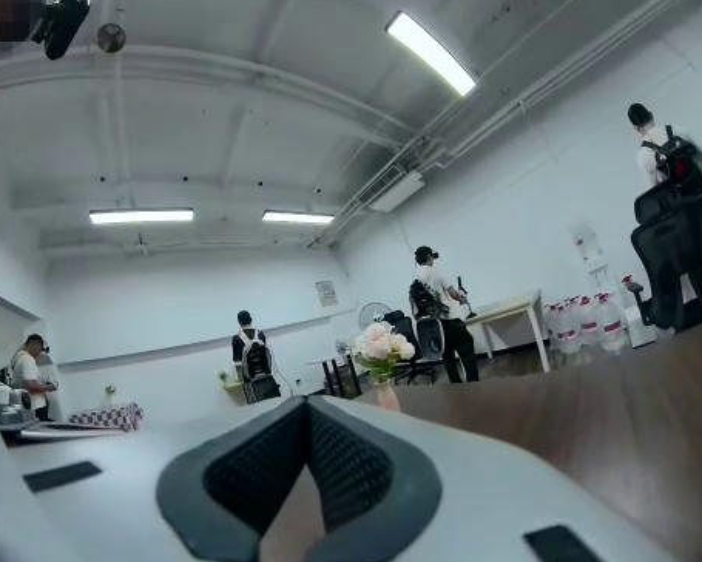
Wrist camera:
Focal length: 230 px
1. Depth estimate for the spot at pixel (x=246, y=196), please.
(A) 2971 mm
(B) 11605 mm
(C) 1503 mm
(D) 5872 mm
A
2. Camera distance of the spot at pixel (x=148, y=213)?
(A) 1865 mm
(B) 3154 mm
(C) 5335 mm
A
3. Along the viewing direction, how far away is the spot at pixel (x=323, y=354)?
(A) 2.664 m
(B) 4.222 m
B
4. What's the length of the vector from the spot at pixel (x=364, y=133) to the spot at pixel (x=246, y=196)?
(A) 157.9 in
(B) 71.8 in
B
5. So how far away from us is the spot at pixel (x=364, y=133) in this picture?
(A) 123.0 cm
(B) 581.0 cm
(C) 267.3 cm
C
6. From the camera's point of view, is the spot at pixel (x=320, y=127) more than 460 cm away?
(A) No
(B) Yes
A
